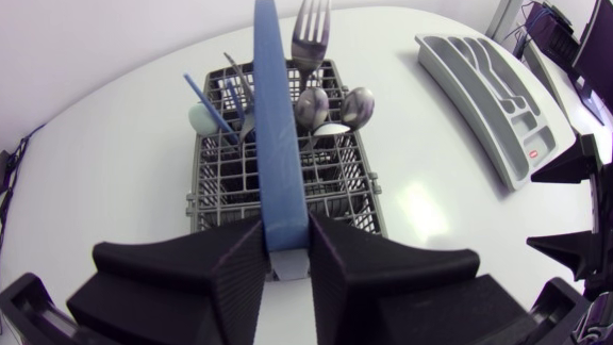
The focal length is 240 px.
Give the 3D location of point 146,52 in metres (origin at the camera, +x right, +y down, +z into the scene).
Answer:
(-0.377, -0.277, 0.425)

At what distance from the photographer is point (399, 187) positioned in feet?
1.045

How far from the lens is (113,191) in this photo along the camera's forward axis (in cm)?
30.0

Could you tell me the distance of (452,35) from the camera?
0.416 meters

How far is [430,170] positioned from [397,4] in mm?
614

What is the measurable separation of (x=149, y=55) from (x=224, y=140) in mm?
432

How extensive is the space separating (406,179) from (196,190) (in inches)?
10.65

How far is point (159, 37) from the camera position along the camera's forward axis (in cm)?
41.3

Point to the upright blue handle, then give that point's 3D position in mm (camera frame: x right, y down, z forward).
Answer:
[280, 140], at (-12, -15, 109)

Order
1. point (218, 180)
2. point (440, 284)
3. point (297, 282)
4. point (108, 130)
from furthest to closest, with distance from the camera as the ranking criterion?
1. point (108, 130)
2. point (297, 282)
3. point (218, 180)
4. point (440, 284)

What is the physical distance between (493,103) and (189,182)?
550 millimetres

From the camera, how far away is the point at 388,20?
0.523 meters

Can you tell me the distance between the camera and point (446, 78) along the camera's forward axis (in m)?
0.376

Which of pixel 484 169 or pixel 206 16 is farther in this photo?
pixel 206 16

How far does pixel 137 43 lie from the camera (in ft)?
1.287

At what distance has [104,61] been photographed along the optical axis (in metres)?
0.373

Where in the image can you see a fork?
(309,27)

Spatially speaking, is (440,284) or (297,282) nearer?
(440,284)

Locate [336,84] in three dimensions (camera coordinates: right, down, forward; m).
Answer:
(0.035, -0.097, 0.254)
